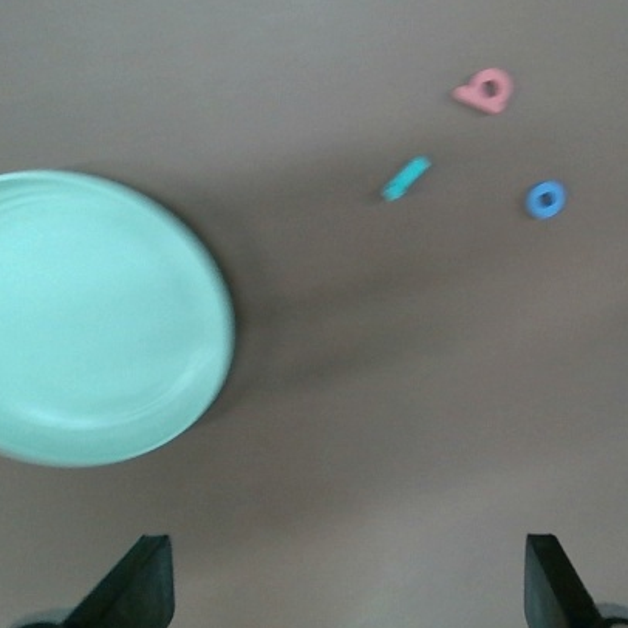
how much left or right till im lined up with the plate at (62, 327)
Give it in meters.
left: 0.204 m
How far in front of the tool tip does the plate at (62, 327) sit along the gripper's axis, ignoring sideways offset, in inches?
9.1 in
